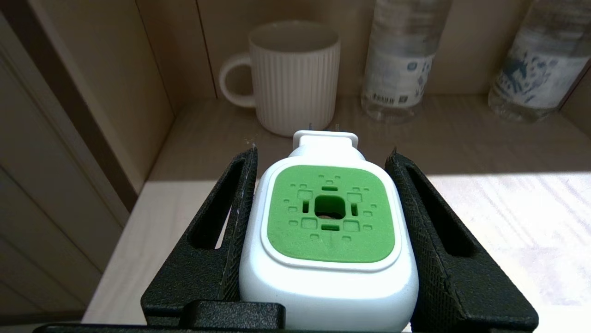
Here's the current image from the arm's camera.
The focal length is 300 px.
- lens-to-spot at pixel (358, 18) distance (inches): 12.6
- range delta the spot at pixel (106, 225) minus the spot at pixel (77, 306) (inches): -10.3
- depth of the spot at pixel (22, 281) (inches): 28.7
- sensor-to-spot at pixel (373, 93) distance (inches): 12.8
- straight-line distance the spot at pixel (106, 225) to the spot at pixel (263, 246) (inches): 25.2
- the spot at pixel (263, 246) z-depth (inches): 3.2
